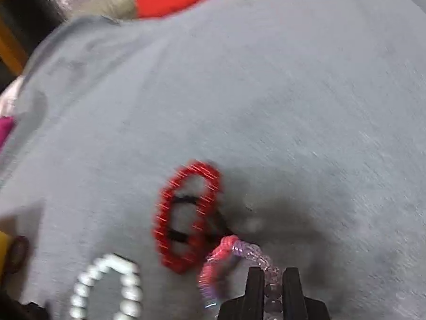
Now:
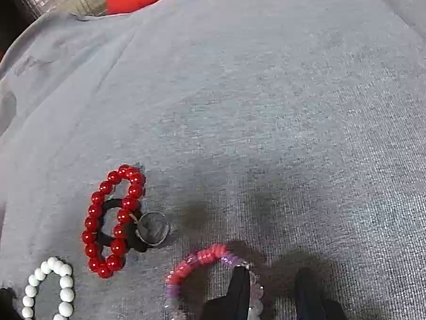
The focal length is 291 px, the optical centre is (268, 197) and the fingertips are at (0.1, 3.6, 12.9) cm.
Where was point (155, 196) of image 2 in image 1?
[234, 192]
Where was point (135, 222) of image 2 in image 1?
[218, 217]
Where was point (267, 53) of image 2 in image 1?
[324, 60]
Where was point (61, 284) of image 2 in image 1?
[124, 282]
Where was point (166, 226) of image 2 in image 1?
[248, 223]
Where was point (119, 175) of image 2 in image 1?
[191, 172]
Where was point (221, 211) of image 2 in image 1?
[306, 208]
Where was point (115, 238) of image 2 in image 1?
[191, 234]
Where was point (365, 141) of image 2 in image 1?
out of view
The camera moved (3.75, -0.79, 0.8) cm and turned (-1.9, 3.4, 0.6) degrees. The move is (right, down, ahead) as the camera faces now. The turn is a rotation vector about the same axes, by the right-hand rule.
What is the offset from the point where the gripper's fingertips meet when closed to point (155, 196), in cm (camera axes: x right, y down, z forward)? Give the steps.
Match in image 1: (234, 192)
Lens distortion: too large to triangulate
Depth ≈ 17.5 cm
Right of the camera ≈ -7.2 cm
Down from the camera ≈ -0.1 cm
From the fingertips = (right, down, depth) - fingertips = (-7.2, -0.1, 17.5) - (0.1, 3.6, 12.9) = (-7.3, -3.7, 4.6) cm
Would the fingertips close on that exact spot? no
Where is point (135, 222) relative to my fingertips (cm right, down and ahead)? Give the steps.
Match in image 1: (218, 217)
Lens distortion: too large to triangulate
Depth ≈ 15.5 cm
Right of the camera ≈ -7.7 cm
Down from the camera ≈ 1.4 cm
From the fingertips = (right, down, depth) - fingertips = (-7.7, 1.4, 15.5) - (0.1, 3.6, 12.9) = (-7.8, -2.2, 2.6) cm
Would the fingertips close on that exact spot? no
